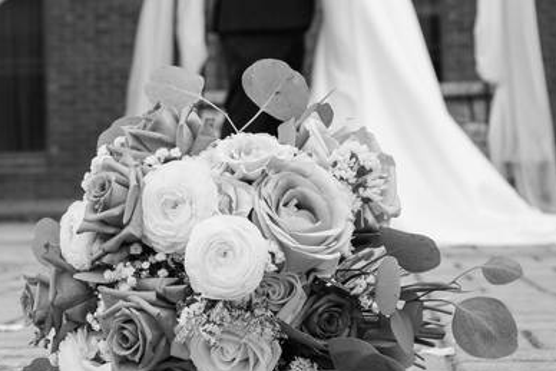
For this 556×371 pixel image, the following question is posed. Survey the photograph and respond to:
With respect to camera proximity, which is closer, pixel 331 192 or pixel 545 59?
pixel 331 192

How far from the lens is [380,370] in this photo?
245 cm

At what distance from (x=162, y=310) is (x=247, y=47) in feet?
14.1

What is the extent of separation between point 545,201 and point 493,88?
33.0 inches

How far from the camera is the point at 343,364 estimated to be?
247cm

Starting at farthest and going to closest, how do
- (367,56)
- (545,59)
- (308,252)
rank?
(545,59) > (367,56) > (308,252)

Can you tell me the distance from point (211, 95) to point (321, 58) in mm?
2599

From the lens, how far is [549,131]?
30.8ft

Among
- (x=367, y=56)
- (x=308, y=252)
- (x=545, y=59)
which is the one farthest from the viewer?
(x=545, y=59)

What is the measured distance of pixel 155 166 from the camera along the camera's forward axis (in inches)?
100

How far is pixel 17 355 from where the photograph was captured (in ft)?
12.2

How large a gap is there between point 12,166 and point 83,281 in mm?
13058

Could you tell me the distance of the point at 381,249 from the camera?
2.56 meters

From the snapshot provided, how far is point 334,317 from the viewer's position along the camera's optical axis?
254 cm

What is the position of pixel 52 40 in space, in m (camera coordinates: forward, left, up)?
(15.29, 2.56, 1.64)

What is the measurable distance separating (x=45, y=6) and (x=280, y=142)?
519 inches

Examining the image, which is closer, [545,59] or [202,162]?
[202,162]

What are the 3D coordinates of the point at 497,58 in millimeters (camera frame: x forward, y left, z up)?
(9190, -1469, 855)

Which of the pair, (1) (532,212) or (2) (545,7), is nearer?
(1) (532,212)

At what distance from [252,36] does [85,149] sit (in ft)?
28.8

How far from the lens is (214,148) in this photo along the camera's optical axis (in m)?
2.60

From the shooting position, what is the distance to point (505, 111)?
30.5 feet

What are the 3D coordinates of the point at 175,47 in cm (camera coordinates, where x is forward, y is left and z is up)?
(1246, 94, 126)
